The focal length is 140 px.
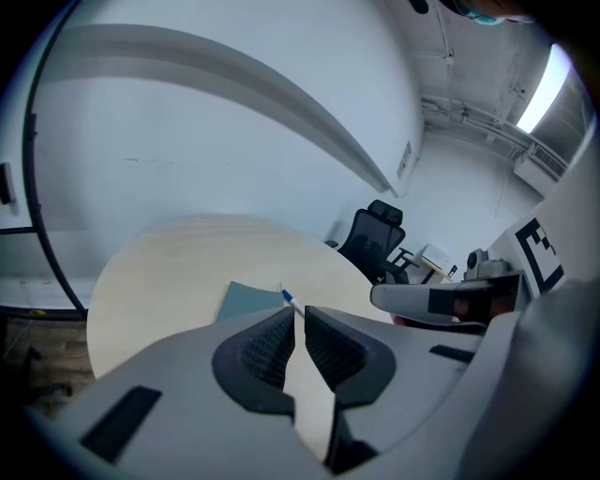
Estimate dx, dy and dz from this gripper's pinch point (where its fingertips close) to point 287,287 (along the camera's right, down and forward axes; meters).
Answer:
(-0.052, 0.108, 0.343)

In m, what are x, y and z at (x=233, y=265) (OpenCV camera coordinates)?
(-0.225, 0.092, 0.449)

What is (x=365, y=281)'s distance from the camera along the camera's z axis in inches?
25.47

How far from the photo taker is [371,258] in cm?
131.3

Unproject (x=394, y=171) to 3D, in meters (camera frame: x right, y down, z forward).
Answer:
(1.232, -0.889, 1.567)

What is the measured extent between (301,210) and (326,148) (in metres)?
0.53

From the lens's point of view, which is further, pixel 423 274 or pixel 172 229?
pixel 423 274

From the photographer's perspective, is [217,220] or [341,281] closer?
[341,281]

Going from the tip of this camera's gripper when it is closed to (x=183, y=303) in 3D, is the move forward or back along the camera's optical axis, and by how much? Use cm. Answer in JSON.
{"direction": "forward", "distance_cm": 15.8}

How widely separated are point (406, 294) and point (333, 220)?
147.6cm

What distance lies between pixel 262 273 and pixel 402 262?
7.633 feet

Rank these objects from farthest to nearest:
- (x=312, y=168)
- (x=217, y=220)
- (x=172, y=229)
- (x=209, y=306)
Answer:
(x=312, y=168), (x=217, y=220), (x=172, y=229), (x=209, y=306)

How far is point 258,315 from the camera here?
9.0 cm

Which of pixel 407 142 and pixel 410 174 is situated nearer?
pixel 407 142

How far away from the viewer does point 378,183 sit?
175.9 centimetres

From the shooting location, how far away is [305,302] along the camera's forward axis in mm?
420

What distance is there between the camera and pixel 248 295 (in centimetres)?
36.3

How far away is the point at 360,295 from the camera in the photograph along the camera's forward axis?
0.54 m

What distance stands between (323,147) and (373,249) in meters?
1.03

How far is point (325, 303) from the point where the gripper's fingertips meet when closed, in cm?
37.9

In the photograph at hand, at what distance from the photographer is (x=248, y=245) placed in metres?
0.59

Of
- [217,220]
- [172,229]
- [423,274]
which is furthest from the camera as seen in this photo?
[423,274]

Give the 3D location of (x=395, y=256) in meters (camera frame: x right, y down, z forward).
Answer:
(1.643, 0.312, 2.193)

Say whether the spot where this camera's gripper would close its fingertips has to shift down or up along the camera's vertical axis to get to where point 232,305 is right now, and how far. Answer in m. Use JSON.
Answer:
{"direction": "down", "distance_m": 0.114}

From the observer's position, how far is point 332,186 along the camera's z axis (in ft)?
4.03

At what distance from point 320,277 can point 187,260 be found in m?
0.48

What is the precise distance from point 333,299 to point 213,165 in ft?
2.66
